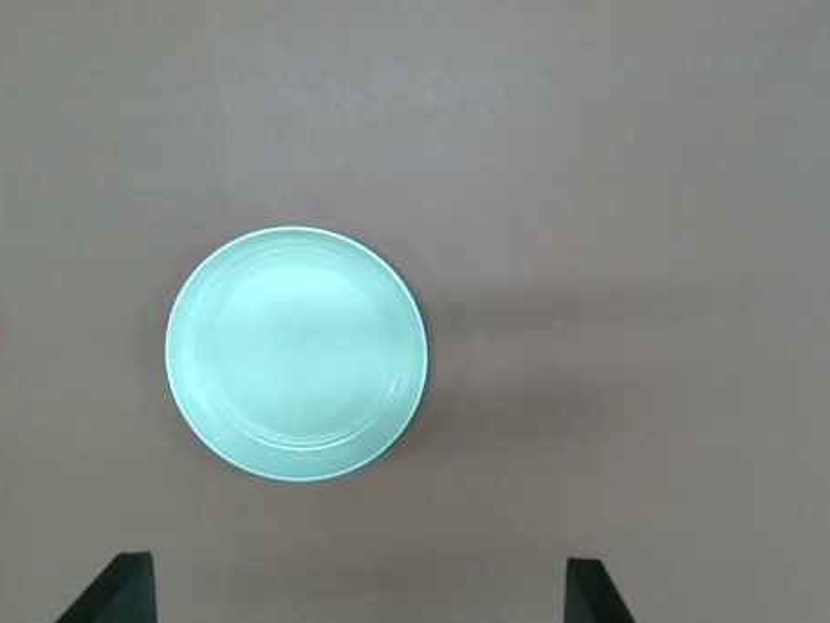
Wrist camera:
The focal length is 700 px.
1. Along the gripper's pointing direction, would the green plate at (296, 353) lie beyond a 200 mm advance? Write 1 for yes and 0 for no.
1
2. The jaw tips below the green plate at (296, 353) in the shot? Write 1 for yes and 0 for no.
1.
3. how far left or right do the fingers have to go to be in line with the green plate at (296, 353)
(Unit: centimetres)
Probably 7.7 cm left.
